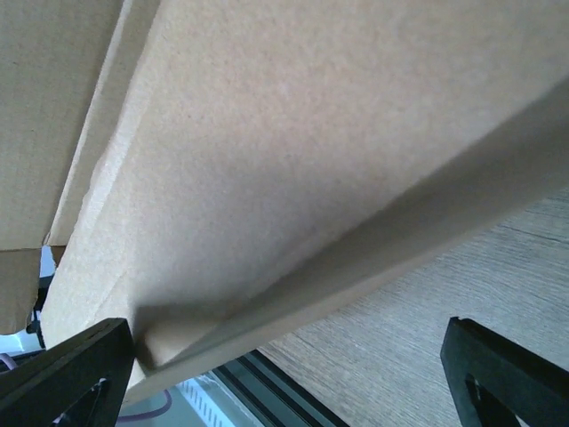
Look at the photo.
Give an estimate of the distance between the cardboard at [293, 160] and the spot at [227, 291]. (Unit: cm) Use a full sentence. In the real scene, the cardboard at [293, 160] and the spot at [227, 291] are separated by 3.5 cm, point to point.
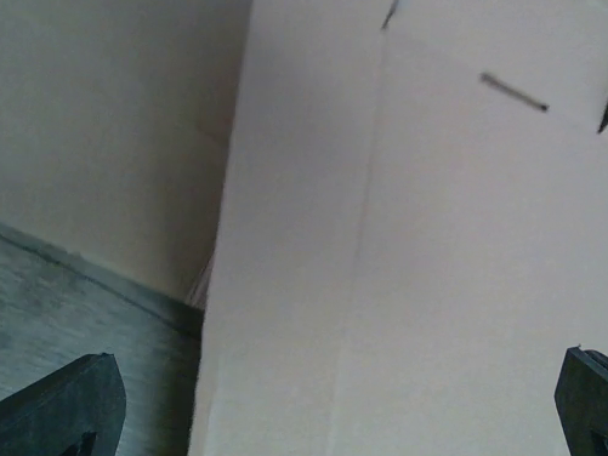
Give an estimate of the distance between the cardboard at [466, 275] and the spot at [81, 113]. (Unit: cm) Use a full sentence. In the real scene, the cardboard at [466, 275] and the spot at [81, 113] are separated by 20.1 cm, point to point.
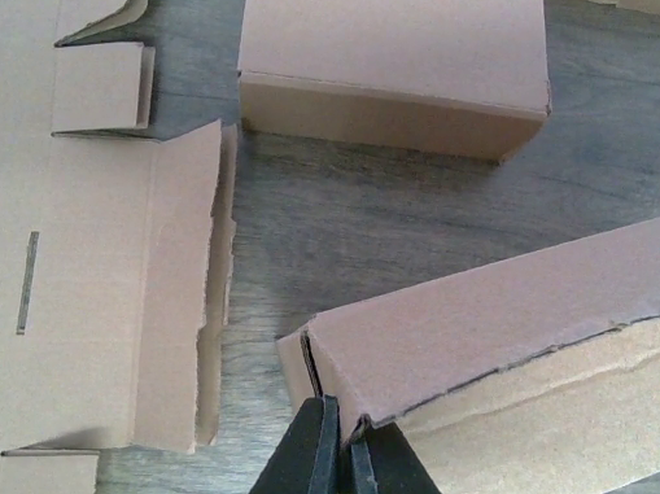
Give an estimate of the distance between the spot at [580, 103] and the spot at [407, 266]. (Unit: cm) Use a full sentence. In the real scene, the spot at [580, 103] and the spot at [407, 266] are separated by 18.7 cm, point to point.
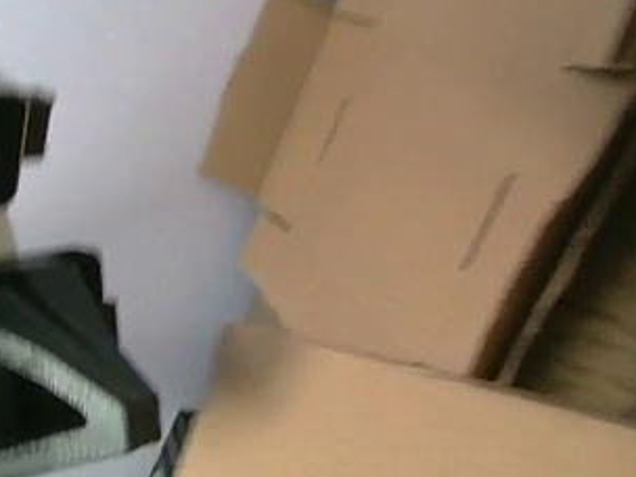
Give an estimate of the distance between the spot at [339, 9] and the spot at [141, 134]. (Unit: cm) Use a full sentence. In the real scene, the spot at [339, 9] and the spot at [141, 134] are separated by 20.5 cm, point to point.
